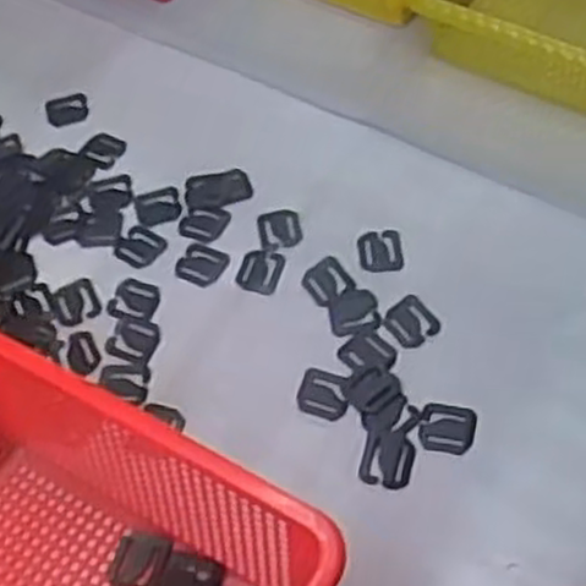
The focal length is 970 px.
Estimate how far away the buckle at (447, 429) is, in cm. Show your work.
Opposite edges: (417, 429), (476, 429)
Real size ≈ 4.3 cm
Size in pixels = 476 - 417 = 59 px
Distance = focal length × real size / size in pixels = 970 × 4.3 / 59 = 70.7 cm
